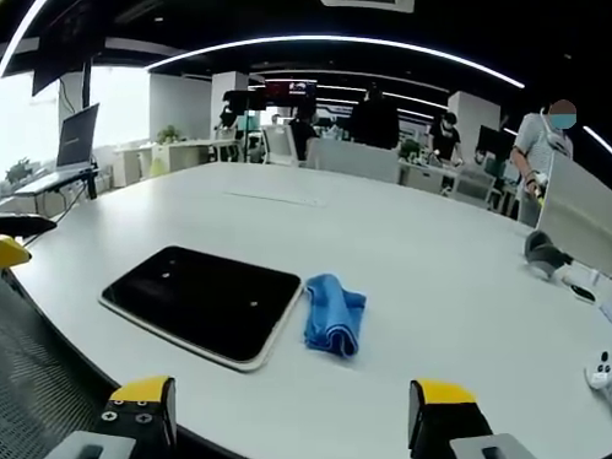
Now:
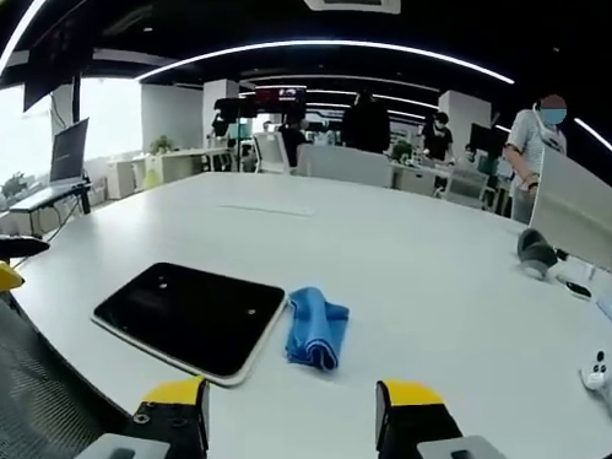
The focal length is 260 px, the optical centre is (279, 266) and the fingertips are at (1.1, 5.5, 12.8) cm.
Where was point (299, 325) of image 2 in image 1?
[317, 312]
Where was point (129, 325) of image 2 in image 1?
[139, 308]
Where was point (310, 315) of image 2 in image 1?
[328, 302]
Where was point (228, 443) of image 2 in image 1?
[244, 429]
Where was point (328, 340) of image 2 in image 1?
[349, 326]
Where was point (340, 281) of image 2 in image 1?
[352, 270]
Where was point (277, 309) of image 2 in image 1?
[294, 296]
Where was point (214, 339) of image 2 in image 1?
[227, 324]
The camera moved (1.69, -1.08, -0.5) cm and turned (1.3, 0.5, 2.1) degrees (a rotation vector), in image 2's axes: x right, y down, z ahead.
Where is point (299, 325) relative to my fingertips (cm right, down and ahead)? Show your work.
In image 1: (317, 312)
Lens distortion: small
Without the rotation = (317, 312) rotated by (-1.3, -0.5, -2.1) degrees = (317, 317)
Shift in x = 317 - 299 = 18 px
Pixels from centre = 317 - 279 = 38 px
Depth = (focal length * move right - pixels from centre * move ahead) / shift = (260 * 1.69 - 38 * (-0.5)) / 18 = (439.4 - (-19)) / 18 = 458.4 / 18 = 25.5 cm
Right of the camera = (x - centre x) * depth / focal length = (299 - 279) * 25.5 / 260 = 2.0 cm
Down from the camera = (y - centre y) * depth / focal length = (325 - 266) * 25.5 / 260 = 5.8 cm
From the fingertips = (right, down, depth) - fingertips = (2.0, 5.8, 25.5) - (1.1, 5.5, 12.8) = (0.9, 0.3, 12.7) cm
Is that point where the fingertips would close? no
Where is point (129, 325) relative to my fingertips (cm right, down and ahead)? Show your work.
In image 1: (139, 308)
Lens distortion: too large to triangulate
Depth by eye ~ 26.8 cm
Right of the camera ~ -18.1 cm
Down from the camera ~ 7.1 cm
From the fingertips = (right, down, depth) - fingertips = (-18.1, 7.1, 26.8) - (1.1, 5.5, 12.8) = (-19.2, 1.6, 14.0) cm
Is that point where the fingertips would close? no
